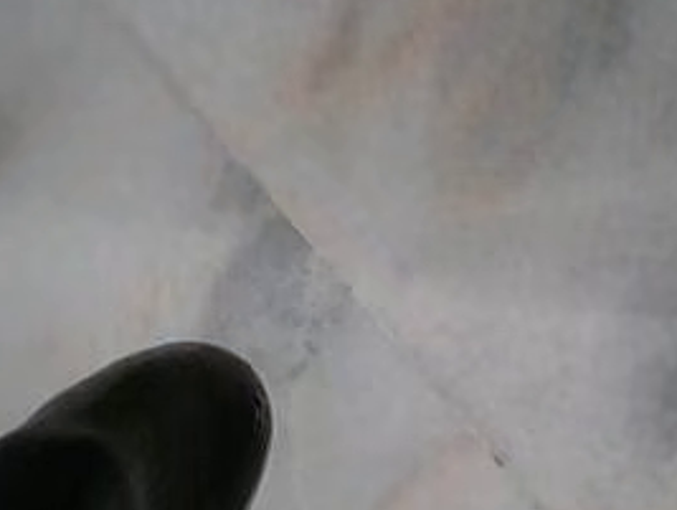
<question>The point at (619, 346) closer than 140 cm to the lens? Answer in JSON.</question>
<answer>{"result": true}</answer>
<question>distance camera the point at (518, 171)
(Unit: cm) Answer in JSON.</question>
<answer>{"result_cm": 66.0}</answer>
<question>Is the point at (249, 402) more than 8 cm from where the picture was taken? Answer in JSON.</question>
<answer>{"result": true}</answer>
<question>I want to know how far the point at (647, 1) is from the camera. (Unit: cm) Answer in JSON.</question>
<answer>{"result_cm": 67.7}</answer>
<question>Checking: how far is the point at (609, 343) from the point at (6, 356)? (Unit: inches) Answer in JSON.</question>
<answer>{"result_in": 14.6}</answer>
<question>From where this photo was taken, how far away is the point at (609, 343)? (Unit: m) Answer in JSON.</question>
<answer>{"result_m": 0.651}</answer>
